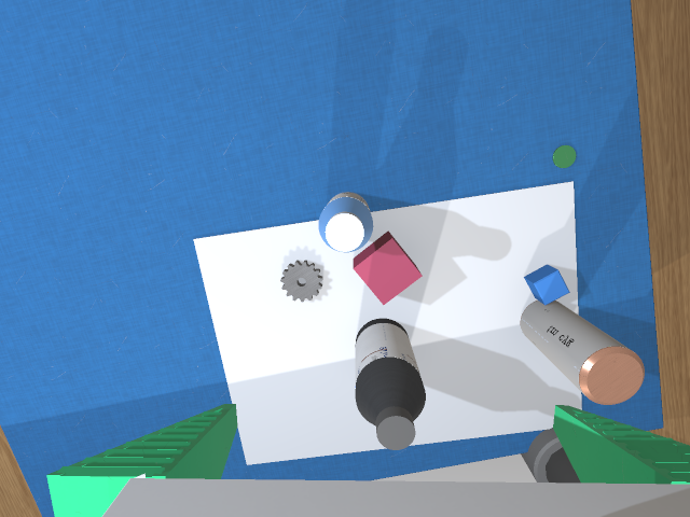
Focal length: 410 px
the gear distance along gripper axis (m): 0.322
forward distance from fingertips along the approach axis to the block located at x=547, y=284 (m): 0.306
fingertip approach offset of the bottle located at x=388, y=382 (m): 0.203
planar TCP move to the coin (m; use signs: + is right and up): [0.203, 0.088]
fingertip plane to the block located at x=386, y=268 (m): 0.284
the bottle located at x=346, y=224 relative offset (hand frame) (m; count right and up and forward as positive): [-0.021, 0.034, 0.200]
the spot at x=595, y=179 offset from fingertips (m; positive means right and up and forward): [0.239, 0.065, 0.337]
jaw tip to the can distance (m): 0.288
